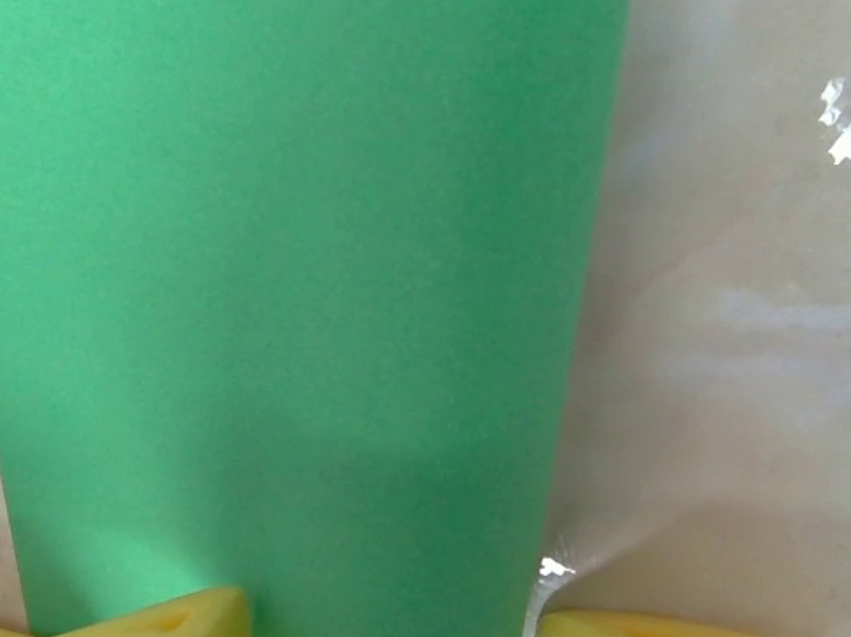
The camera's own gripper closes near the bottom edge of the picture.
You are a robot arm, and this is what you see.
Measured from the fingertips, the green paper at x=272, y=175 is 61 millimeters away.
